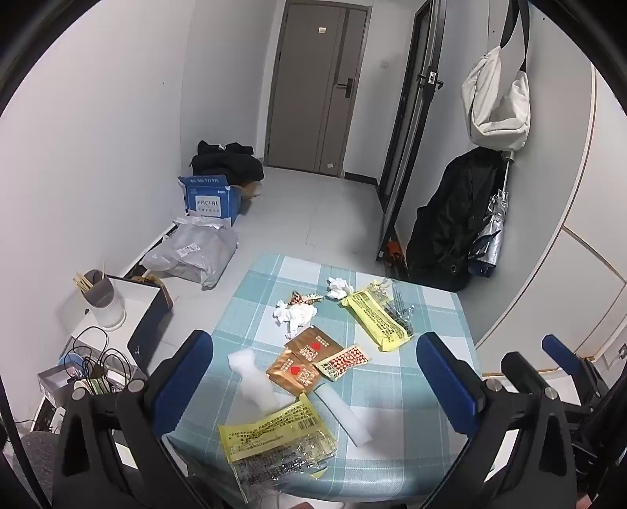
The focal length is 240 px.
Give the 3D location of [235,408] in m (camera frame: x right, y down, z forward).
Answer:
(-0.091, 0.166, 0.238)

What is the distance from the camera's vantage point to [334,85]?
1815mm

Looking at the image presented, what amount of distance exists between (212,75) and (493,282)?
1666mm

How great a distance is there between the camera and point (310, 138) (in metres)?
2.18

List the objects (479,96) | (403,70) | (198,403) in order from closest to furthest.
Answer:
(198,403) < (479,96) < (403,70)

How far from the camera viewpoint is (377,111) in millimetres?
1914

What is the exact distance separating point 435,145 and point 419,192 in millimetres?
251

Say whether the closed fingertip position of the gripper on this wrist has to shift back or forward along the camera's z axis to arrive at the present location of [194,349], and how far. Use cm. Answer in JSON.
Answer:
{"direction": "back", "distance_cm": 4.2}

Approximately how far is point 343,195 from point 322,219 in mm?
524

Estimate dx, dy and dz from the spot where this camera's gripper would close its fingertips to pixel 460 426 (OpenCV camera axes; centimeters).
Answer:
(5.3, 2.2, -7.0)

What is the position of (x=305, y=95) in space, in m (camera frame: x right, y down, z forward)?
(-0.077, -1.666, 1.909)

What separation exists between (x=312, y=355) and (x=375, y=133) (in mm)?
2339

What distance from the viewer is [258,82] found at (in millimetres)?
1699

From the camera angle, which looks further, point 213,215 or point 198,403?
point 213,215

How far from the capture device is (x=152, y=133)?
0.75m

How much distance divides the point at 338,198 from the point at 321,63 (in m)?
1.40

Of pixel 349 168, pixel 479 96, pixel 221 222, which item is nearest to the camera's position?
pixel 479 96

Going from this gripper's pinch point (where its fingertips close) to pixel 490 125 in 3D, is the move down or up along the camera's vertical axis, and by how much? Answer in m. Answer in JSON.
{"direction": "up", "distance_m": 0.347}

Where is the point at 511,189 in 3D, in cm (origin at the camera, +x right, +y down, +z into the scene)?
(49.4, -19.4, 42.4)

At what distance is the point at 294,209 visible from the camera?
5.301 ft

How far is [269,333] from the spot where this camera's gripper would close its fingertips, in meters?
0.22

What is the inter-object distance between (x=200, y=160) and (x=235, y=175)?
8.06 inches

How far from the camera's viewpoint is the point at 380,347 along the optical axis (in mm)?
340

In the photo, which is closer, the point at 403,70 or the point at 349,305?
the point at 349,305

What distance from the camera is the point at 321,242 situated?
1.32 metres

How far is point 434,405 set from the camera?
265 millimetres

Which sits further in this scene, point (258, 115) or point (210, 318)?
point (258, 115)
